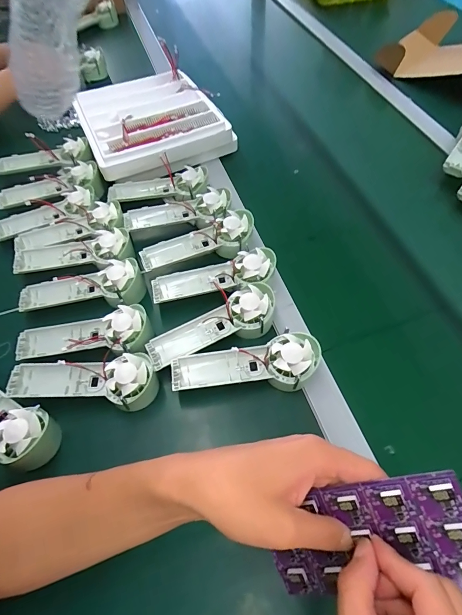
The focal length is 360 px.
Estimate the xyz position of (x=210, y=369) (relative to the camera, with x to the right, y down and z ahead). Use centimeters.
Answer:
(-2.5, 7.7, 44.6)

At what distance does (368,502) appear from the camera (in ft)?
0.80

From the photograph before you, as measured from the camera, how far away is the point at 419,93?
2.593ft

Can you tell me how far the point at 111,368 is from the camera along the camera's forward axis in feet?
1.41

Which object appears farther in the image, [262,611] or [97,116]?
[97,116]

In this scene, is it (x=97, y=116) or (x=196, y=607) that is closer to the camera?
(x=196, y=607)

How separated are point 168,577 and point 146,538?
12.7 centimetres

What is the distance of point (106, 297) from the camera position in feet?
1.68

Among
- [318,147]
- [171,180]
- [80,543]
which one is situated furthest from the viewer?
[318,147]

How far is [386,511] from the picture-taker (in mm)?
240

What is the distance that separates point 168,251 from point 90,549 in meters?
0.39

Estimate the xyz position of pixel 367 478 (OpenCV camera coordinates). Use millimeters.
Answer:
(93, 116, 241)

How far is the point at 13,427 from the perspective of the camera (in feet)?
1.29

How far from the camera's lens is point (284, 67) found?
1620mm

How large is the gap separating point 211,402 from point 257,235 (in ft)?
0.85

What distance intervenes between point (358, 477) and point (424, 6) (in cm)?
145.4

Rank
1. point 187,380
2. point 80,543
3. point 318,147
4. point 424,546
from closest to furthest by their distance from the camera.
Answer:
point 424,546
point 80,543
point 187,380
point 318,147

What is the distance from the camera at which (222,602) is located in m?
0.34

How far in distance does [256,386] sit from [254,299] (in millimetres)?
112

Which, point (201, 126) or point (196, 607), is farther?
point (201, 126)

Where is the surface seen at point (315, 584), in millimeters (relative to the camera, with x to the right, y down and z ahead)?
(64, 209, 268)

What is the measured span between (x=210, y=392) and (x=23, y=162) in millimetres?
594
